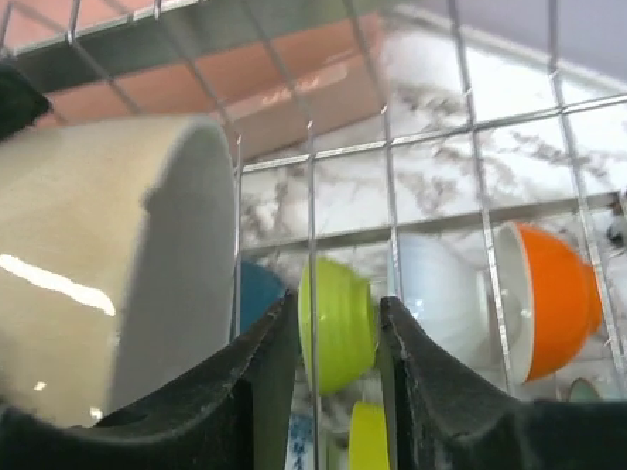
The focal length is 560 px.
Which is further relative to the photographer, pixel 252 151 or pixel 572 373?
pixel 252 151

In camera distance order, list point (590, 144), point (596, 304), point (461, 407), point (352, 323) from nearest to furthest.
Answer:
1. point (461, 407)
2. point (596, 304)
3. point (352, 323)
4. point (590, 144)

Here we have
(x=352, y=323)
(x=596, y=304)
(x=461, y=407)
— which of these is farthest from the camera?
(x=352, y=323)

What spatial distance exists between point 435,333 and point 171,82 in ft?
1.03

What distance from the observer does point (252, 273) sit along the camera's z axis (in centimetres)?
44.2

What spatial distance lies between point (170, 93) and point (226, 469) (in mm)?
473

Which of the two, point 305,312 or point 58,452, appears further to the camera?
point 305,312

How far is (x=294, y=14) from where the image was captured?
0.682ft

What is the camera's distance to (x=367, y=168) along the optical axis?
1.922 feet

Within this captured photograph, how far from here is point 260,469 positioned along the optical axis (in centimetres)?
9.7

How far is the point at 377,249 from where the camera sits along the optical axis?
549mm

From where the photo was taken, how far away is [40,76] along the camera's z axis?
236 millimetres

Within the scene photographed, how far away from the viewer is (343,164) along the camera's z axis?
1.961ft

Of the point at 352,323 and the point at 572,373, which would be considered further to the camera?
the point at 572,373

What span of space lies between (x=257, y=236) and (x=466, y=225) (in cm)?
22.2

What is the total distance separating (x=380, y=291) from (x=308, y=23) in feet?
1.16

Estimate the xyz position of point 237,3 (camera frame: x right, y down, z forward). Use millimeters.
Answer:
(-27, -85, 205)

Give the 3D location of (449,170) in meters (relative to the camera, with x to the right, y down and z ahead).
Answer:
(0.138, -0.066, 0.552)

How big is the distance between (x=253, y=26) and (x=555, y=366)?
0.29m

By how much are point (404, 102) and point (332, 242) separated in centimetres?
17.5

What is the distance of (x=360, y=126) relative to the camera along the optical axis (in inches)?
23.91

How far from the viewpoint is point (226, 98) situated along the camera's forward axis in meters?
0.52

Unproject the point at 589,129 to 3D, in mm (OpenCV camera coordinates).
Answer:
(268, -103, 516)
